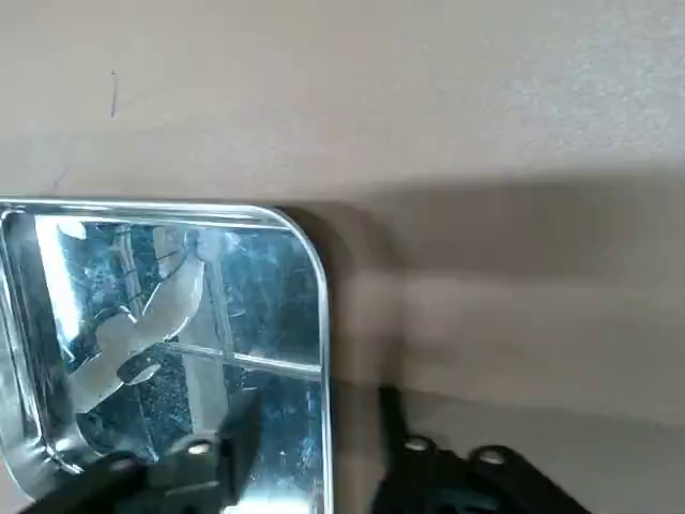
- Tell me how far it is between the point at (x=231, y=253) and the point at (x=32, y=441). Report lengths in cm. A rough figure will do. Format: JSON
- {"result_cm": 25}
- I'd like the distance from the camera to the point at (x=319, y=276). Report lengths in cm. A rough figure will do. Format: JSON
- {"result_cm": 15}
- Need depth of the point at (x=184, y=259) from the camera. Report lengths in cm. A rough figure will do. Format: JSON
- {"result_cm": 19}
- Quick one: depth of the point at (x=474, y=125) (cm)? A rough figure will do. Format: JSON
- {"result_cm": 12}
- Which of these is closer to the viewer: the point at (x=49, y=320) or the point at (x=231, y=253)? Format: JSON
- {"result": "point at (x=231, y=253)"}
- Determine whether the point at (x=182, y=76) is positioned farther from the camera than the point at (x=32, y=441). Format: JSON
- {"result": false}
